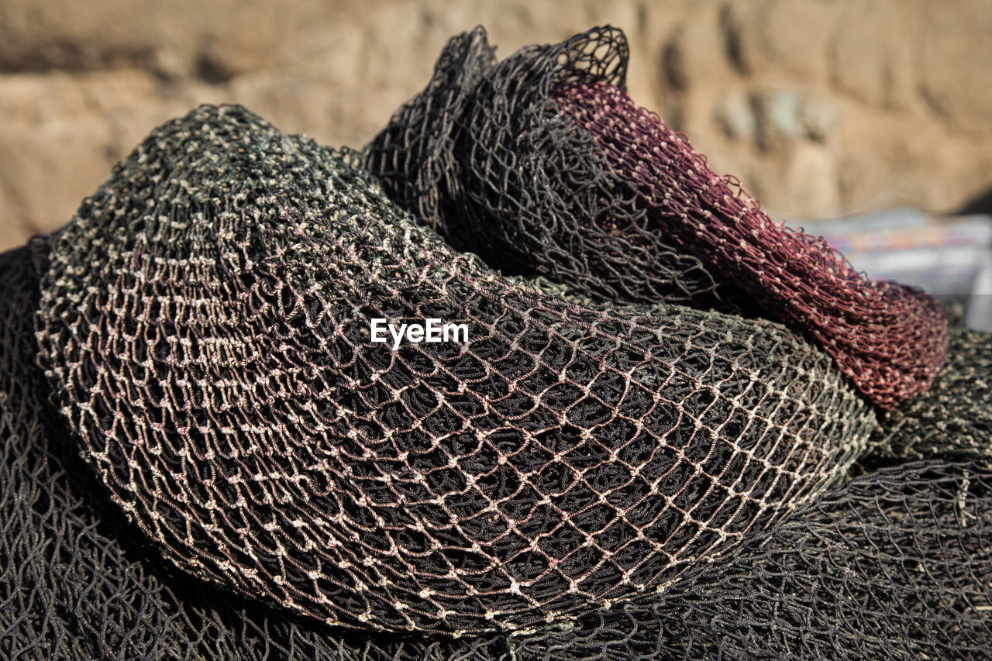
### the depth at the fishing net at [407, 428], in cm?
It's about 76.5 cm away.

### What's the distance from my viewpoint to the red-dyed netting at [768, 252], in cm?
Maybe 84.9 cm.

